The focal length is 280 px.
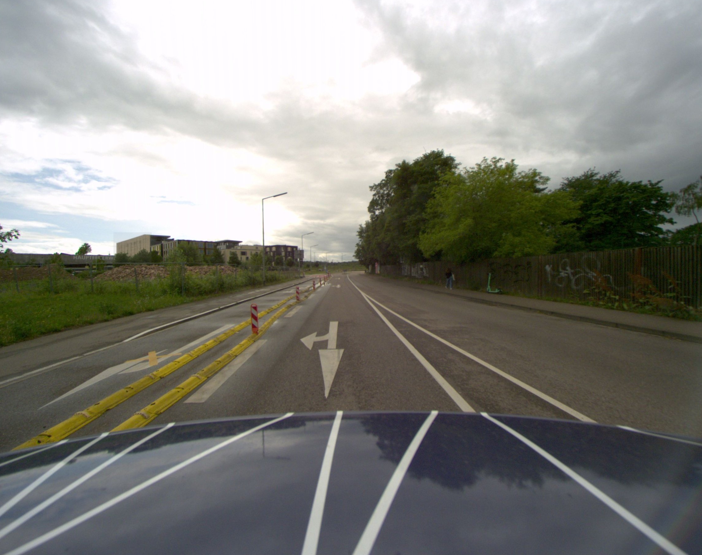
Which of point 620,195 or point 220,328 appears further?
point 620,195

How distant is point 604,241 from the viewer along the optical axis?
161ft

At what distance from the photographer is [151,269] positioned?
32054 mm

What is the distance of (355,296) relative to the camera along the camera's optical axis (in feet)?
54.6

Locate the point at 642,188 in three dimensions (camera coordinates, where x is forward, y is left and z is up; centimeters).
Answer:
(4682, -4687, 1445)

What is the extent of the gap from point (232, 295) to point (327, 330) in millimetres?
12242

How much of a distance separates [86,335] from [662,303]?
16.5 m

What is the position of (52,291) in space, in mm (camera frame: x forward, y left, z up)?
(16751, 18580, -851)

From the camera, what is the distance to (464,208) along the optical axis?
16839 mm

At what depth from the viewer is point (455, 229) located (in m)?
16.7

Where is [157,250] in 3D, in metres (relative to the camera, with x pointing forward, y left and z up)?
(66.88, 47.59, 6.55)

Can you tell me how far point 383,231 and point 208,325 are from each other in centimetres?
2603

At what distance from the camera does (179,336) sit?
735cm

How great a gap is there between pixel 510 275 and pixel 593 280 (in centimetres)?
470

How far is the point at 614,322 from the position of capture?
8462 millimetres

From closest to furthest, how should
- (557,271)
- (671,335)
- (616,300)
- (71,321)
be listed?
(671,335) → (71,321) → (616,300) → (557,271)

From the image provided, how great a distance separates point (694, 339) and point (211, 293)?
19.0m

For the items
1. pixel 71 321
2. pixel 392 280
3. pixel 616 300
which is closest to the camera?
pixel 71 321

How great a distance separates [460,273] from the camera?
20949mm

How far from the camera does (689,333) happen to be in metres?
7.10

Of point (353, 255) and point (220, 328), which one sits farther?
point (353, 255)

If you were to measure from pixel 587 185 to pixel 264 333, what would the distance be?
68.0m

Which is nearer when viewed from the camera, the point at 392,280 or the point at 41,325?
the point at 41,325
